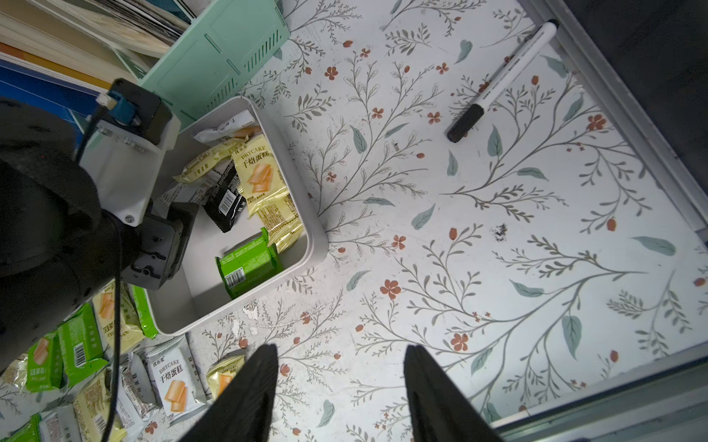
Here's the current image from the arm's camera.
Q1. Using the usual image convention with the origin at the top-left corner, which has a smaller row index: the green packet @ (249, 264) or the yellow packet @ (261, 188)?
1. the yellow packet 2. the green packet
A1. 1.

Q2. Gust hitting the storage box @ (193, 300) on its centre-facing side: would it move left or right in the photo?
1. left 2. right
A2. 1.

